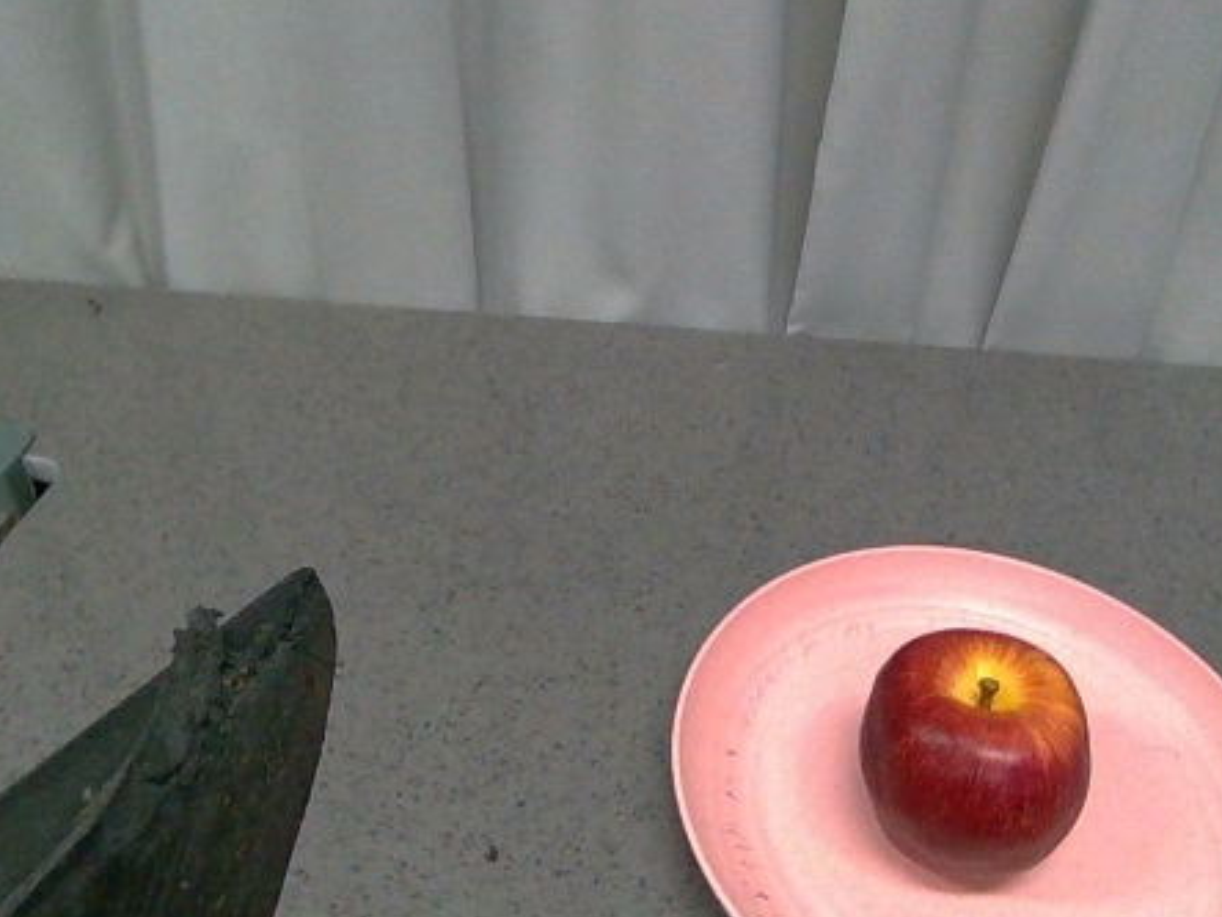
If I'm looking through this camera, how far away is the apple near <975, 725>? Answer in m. I'd estimate 0.355 metres.
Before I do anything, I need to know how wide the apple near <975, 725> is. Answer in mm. Approximately 74 millimetres.
